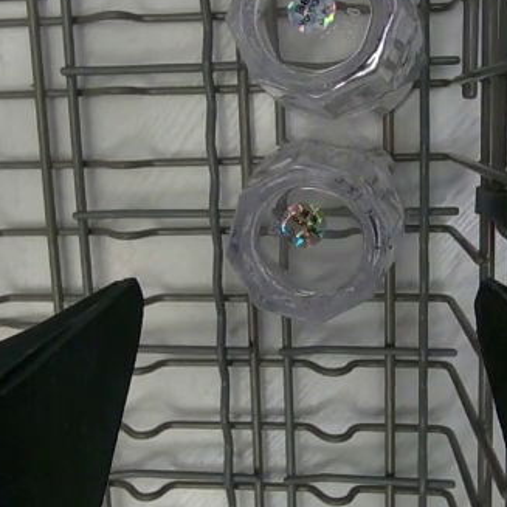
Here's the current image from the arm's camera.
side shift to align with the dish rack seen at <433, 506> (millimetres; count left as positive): -56
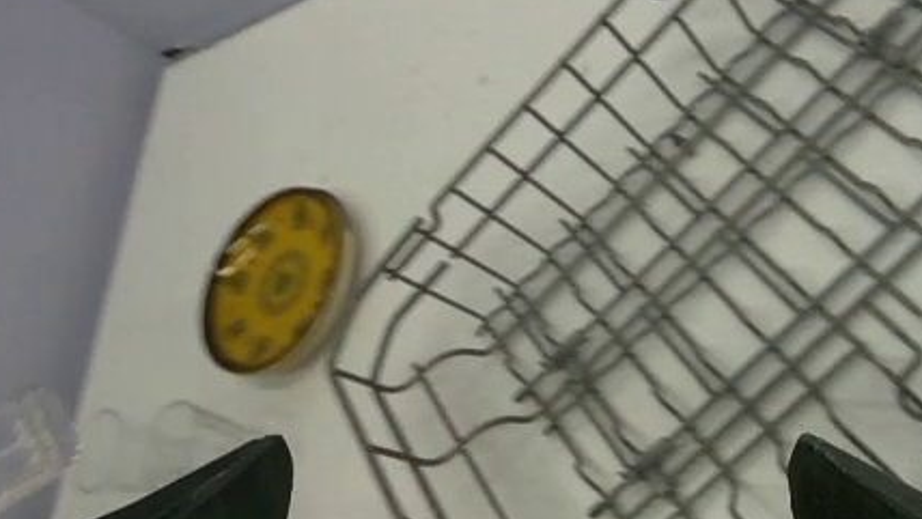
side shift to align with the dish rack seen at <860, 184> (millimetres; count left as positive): -156
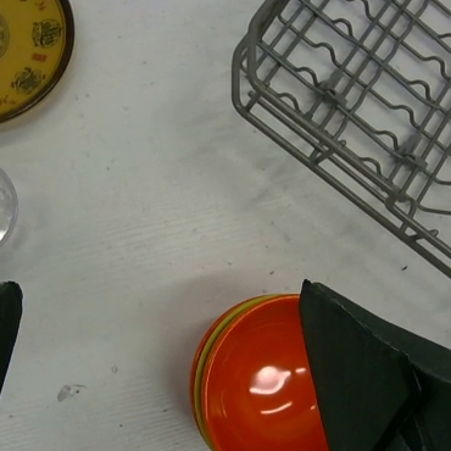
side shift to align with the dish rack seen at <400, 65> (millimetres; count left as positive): -197
